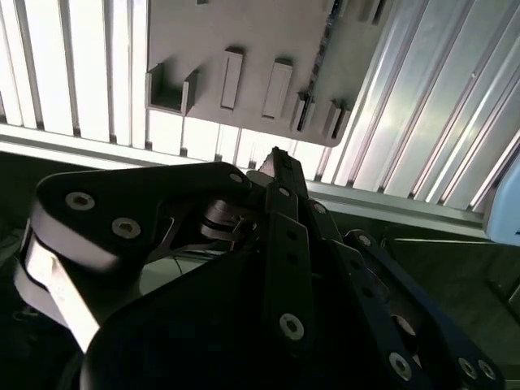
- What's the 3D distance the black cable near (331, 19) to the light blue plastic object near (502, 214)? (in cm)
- 29.0 cm.
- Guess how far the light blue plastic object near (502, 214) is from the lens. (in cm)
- 36.2 cm.
